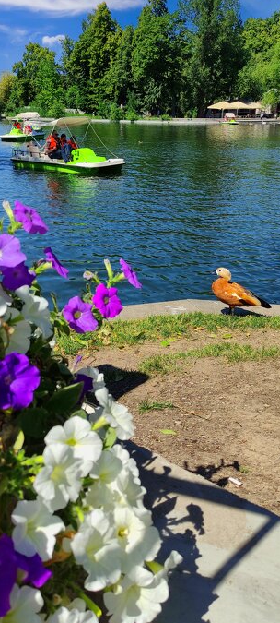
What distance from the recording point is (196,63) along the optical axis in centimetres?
6584

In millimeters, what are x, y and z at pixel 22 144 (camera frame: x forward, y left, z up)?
(35156, 7354, 10441)

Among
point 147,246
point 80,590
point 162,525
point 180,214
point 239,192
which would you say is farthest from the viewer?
point 239,192

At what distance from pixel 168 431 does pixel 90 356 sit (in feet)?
5.69

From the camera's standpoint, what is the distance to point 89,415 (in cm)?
154

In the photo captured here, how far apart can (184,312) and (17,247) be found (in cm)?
527

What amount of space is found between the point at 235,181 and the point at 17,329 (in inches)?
844

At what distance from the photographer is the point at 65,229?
14133 mm

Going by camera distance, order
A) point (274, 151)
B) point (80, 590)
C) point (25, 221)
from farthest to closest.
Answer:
1. point (274, 151)
2. point (25, 221)
3. point (80, 590)

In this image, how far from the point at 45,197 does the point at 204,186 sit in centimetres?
585

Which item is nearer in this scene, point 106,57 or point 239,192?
point 239,192

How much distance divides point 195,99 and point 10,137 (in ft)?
130

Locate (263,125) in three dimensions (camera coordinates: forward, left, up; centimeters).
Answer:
(6162, -1353, 2022)

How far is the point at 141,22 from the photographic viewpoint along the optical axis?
219 ft

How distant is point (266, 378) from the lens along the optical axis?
4450mm

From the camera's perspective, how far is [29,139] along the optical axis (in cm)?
3525

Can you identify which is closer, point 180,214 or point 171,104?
point 180,214

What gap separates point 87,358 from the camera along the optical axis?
5131mm

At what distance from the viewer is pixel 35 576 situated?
3.44ft

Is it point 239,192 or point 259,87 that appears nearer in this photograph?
point 239,192

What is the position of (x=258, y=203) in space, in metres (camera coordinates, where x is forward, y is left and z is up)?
(17.59, -3.68, 3.35)

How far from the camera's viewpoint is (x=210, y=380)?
14.6 feet

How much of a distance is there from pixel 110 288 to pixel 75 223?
13.2m
